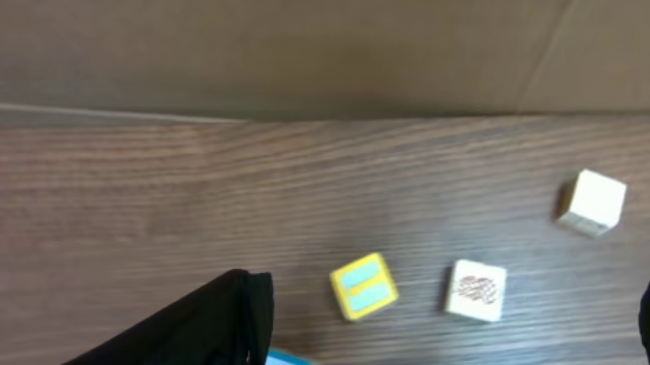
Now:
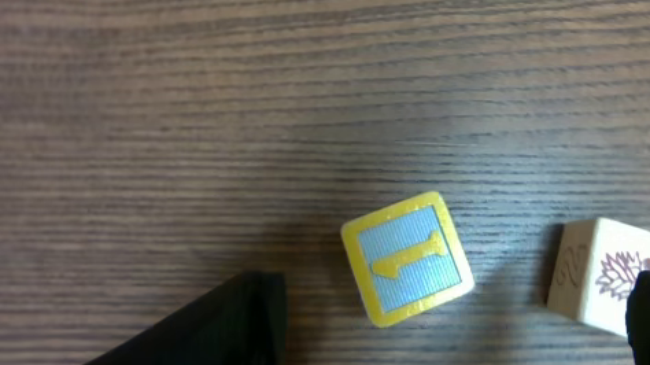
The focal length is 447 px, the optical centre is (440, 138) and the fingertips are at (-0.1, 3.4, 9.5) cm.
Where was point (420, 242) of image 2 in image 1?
[370, 277]
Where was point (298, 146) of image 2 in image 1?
[308, 236]
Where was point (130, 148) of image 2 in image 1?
[220, 245]
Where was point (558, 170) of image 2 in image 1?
[449, 238]
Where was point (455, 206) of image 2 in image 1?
[393, 262]
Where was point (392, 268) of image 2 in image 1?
[357, 291]
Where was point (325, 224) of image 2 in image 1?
[324, 277]
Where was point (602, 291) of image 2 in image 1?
[459, 295]
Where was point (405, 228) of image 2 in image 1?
[362, 271]
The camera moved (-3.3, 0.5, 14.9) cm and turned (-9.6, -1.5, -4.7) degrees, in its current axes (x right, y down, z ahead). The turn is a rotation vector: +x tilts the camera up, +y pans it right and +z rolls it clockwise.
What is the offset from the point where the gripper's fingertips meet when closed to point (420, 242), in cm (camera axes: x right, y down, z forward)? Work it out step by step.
In image 1: (370, 277)
Lens distortion: small
Without the rotation = (370, 277) rotated by (9.6, 1.5, 4.7) degrees = (377, 193)
Disparity in y = 193 - 242 = -49 px
Pixels from centre = 193 - 138 = 55 px
Depth = (focal length * move down - pixels from centre * move ahead) / disparity = (447 * 0.5 - 55 * 14.9) / (-49) = (223.5 - 819.5) / (-49) = -596 / (-49) = 12.2 cm
Right of the camera = (x - centre x) * depth / focal length = (420 - 440) * 12.2 / 447 = -0.5 cm
Down from the camera = (y - centre y) * depth / focal length = (242 - 138) * 12.2 / 447 = 2.8 cm
From the fingertips = (right, down, depth) - fingertips = (-0.5, 2.8, 12.2) - (-0.1, 3.4, 9.5) = (-0.4, -0.6, 2.7) cm
Between the fingers? no
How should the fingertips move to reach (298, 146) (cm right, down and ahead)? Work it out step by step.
In image 1: (308, 236)
Lens distortion: small
Without the rotation = (308, 236) rotated by (9.6, 1.5, 4.7) degrees = (319, 149)
Disparity in x = 319 - 298 = 21 px
Pixels from centre = 319 - 440 = -121 px
Depth = (focal length * move right - pixels from centre * move ahead) / disparity = (447 * (-3.3) - (-121) * 14.9) / 21 = (-1475.1 - (-1802.9)) / 21 = 327.8 / 21 = 15.6 cm
Right of the camera = (x - centre x) * depth / focal length = (298 - 440) * 15.6 / 447 = -5.0 cm
Down from the camera = (y - centre y) * depth / focal length = (146 - 138) * 15.6 / 447 = 0.3 cm
From the fingertips = (right, down, depth) - fingertips = (-5.0, 0.3, 15.6) - (-0.1, 3.4, 9.5) = (-4.9, -3.1, 6.1) cm
Between the fingers? no
